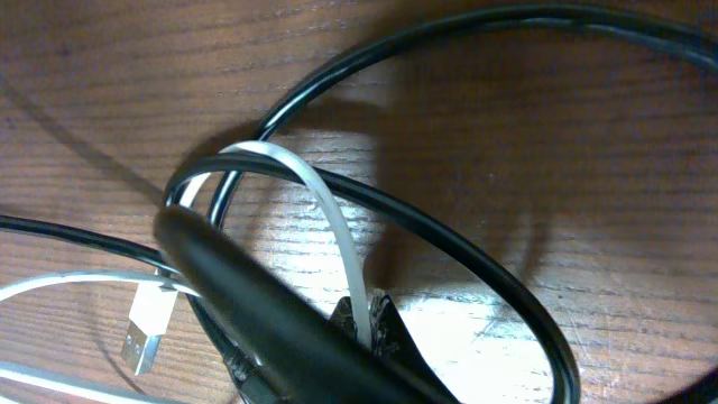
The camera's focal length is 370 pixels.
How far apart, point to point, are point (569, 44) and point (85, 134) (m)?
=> 0.136 metres
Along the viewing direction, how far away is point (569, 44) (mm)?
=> It's about 73 millimetres away.
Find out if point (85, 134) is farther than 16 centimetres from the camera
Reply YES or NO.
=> NO
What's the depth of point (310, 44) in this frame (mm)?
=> About 87 millimetres from the camera.
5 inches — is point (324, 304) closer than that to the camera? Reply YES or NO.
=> YES
